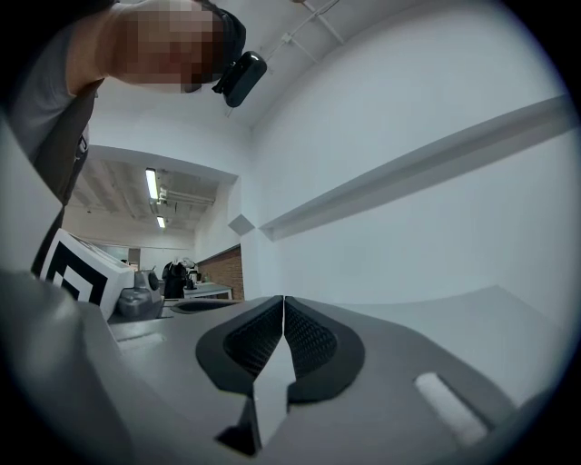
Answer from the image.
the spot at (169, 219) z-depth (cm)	408.5
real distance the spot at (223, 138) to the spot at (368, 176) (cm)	173.2
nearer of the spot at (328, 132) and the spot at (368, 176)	spot at (368, 176)
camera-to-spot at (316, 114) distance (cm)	92.9
